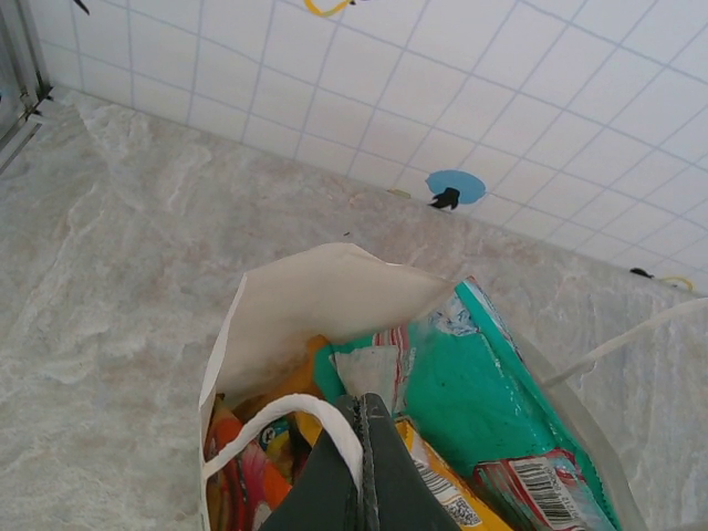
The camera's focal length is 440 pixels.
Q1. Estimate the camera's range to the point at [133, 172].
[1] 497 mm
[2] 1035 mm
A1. [1] 497 mm

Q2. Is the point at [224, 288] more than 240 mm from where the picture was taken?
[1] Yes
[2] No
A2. [1] Yes

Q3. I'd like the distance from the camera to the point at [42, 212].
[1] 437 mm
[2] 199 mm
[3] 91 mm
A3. [1] 437 mm

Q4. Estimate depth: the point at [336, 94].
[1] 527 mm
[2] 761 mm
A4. [1] 527 mm

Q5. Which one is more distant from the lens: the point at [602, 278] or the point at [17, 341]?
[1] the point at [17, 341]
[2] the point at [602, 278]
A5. [2] the point at [602, 278]

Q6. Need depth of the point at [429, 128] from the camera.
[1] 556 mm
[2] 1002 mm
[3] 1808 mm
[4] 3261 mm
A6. [1] 556 mm

